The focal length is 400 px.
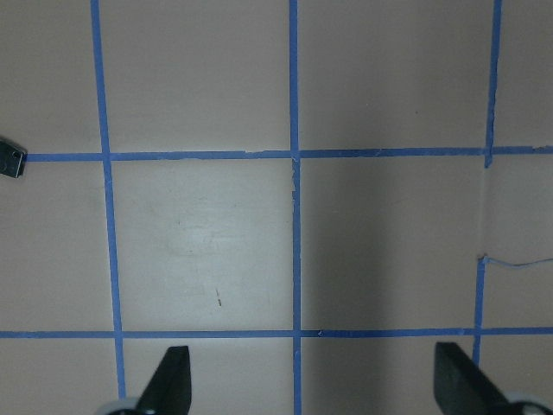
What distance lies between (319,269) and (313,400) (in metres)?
0.187

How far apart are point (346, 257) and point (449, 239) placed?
0.134 metres

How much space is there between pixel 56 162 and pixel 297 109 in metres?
0.315

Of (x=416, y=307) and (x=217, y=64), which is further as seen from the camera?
(x=416, y=307)

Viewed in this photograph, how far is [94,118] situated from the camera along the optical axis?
0.503 meters

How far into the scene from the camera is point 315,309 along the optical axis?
53.4 cm

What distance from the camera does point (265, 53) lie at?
1.607 feet

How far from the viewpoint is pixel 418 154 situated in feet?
1.655

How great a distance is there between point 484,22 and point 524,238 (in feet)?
0.901

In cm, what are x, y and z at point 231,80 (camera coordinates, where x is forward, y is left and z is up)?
(49.5, 5.9, 15.8)

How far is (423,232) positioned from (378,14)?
275 millimetres

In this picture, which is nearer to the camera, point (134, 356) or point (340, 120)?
point (340, 120)

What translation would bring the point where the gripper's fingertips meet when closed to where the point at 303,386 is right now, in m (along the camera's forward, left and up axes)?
(0.390, -0.022, -0.186)

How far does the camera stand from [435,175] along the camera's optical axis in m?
0.508

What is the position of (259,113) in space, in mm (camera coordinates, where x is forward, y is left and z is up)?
(500, 24, 119)

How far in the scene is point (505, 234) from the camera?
0.517m

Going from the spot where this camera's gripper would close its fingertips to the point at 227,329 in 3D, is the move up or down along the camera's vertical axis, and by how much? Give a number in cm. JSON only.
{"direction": "down", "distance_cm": 10.5}

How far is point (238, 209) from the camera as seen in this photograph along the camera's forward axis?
0.517 metres

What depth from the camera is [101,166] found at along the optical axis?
1.679ft

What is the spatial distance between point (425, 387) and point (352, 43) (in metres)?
0.463

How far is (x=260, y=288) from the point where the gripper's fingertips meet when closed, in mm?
376

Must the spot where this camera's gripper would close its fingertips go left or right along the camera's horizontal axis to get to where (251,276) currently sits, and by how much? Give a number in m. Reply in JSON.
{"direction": "left", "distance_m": 0.049}

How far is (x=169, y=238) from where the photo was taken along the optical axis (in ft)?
1.718

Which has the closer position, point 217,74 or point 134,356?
point 217,74

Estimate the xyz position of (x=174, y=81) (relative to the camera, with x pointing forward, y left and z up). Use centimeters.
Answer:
(49.6, 12.8, 15.8)
